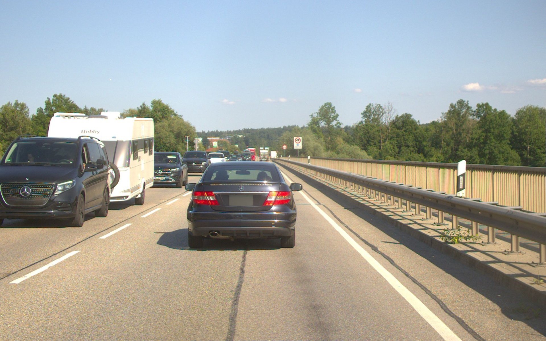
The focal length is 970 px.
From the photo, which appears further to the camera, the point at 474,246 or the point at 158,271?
the point at 474,246

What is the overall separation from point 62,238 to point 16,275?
4.96 metres

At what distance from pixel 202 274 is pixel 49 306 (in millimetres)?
2684

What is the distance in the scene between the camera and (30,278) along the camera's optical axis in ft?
37.4

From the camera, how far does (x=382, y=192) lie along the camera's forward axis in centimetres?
2861

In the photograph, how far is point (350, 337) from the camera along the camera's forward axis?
7777 millimetres

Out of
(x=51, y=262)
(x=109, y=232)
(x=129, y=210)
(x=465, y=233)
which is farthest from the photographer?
(x=129, y=210)

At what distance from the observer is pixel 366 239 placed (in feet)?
53.8

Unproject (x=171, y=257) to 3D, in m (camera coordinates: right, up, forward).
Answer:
(-1.40, -1.26, 13.65)

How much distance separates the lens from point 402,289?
33.9ft

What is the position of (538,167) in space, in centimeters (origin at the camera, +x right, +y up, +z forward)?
(438, -1, 1598)

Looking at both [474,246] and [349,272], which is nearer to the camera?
[349,272]

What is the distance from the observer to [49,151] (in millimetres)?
21789

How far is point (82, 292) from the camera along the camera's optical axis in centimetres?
1039

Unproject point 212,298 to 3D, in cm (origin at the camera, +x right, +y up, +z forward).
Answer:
(-58, -132, 978)

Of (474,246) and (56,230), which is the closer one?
(474,246)

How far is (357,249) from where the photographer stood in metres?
14.5

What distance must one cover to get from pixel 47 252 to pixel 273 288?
511 cm

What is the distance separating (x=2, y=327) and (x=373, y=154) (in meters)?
34.4

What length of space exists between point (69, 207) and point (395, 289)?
35.1 ft

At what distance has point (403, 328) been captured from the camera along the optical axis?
26.6 ft

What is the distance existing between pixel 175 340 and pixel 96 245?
7778mm

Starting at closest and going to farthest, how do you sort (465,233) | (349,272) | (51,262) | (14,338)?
(14,338)
(349,272)
(51,262)
(465,233)
